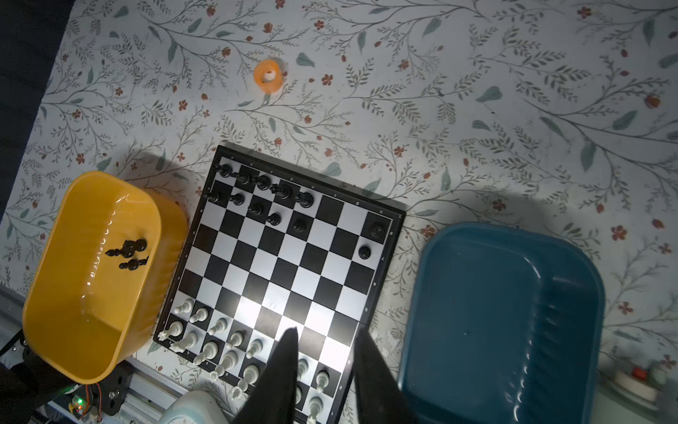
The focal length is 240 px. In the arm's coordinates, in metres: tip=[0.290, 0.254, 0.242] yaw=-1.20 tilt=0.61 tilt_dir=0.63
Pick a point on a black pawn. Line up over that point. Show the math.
Black pawn: at (363, 252)
Spot straight below the gripper: (354, 268)
Error right in the picture ≈ 0.013 m
Error up in the picture ≈ 0.020 m
Picture right, in the arm's axes = (cos(yaw), sin(yaw)) = (cos(-1.20), sin(-1.20)) = (0.362, -0.932)
Picture up, in the arm's axes = (-sin(yaw), cos(yaw)) = (0.932, 0.362)
Move = error right × picture right + error up × picture up = 0.013 × (0.362, -0.932) + 0.020 × (0.932, 0.362) = (0.023, -0.005) m
Target = tip + move = (0.290, 0.254) + (0.023, -0.005) = (0.313, 0.249) m
Distance to move = √(0.023² + (-0.005)²) = 0.024 m
Lined up to begin with (within 0.02 m)? 0.024 ≥ 0.02, so no
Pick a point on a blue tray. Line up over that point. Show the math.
Blue tray: at (502, 339)
Spot straight below the gripper: (354, 268)
Error right in the picture ≈ 0.176 m
Error up in the picture ≈ -0.077 m
Picture right, in the arm's axes = (cos(yaw), sin(yaw)) = (cos(-1.20), sin(-1.20)) = (0.362, -0.932)
Picture up, in the arm's axes = (-sin(yaw), cos(yaw)) = (0.932, 0.362)
Move = error right × picture right + error up × picture up = 0.176 × (0.362, -0.932) + (-0.077) × (0.932, 0.362) = (-0.008, -0.192) m
Target = tip + move = (0.290, 0.254) + (-0.008, -0.192) = (0.282, 0.062) m
Distance to move = √((-0.008)² + (-0.192)²) = 0.192 m
Lined up to begin with (within 0.02 m)? 0.192 ≥ 0.02, so no
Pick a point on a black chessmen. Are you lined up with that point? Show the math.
Black chessmen: at (304, 198)
Spot straight below the gripper: (354, 268)
Error right in the picture ≈ -0.061 m
Error up in the picture ≈ 0.086 m
Picture right, in the arm's axes = (cos(yaw), sin(yaw)) = (cos(-1.20), sin(-1.20)) = (0.362, -0.932)
Picture up, in the arm's axes = (-sin(yaw), cos(yaw)) = (0.932, 0.362)
Move = error right × picture right + error up × picture up = -0.061 × (0.362, -0.932) + 0.086 × (0.932, 0.362) = (0.058, 0.088) m
Target = tip + move = (0.290, 0.254) + (0.058, 0.088) = (0.348, 0.342) m
Distance to move = √(0.058² + 0.088²) = 0.105 m
Lined up (within 0.02 m)? 0.105 ≥ 0.02, so no
